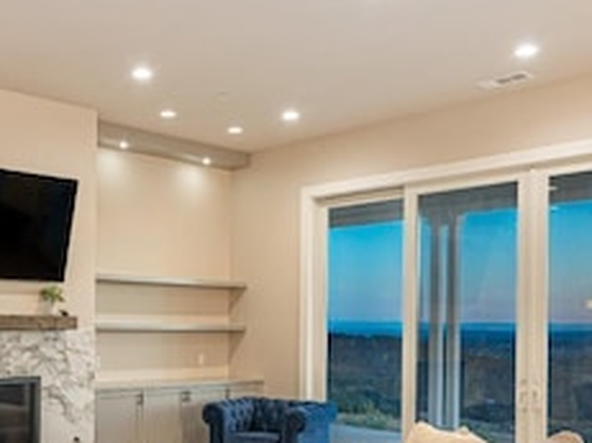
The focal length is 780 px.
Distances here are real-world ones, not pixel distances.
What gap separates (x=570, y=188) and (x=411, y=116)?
1579 mm

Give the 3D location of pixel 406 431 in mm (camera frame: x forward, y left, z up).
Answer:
(7179, -974, -1938)

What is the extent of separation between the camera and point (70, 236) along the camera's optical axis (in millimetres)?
6573

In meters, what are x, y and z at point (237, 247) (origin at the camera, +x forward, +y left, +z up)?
(8.78, 0.70, -0.31)

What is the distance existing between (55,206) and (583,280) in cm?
423

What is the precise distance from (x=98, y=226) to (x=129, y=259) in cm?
48

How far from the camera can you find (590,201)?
648 cm

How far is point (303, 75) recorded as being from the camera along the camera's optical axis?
245 inches

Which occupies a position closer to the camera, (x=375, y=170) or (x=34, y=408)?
(x=34, y=408)

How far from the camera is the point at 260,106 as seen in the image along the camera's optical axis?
703cm

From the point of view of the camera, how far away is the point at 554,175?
661 centimetres

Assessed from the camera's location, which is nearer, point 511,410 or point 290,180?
point 511,410

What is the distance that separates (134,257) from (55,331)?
161 centimetres

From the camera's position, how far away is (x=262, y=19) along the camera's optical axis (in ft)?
16.9

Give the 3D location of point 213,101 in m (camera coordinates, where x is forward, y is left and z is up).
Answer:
(6.84, 0.74, 1.01)

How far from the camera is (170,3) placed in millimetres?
4811

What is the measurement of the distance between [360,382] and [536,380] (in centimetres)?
183

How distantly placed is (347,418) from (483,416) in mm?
1479

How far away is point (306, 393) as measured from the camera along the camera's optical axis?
791 cm

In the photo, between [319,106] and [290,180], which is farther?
[290,180]

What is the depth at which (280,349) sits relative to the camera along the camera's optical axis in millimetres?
8171
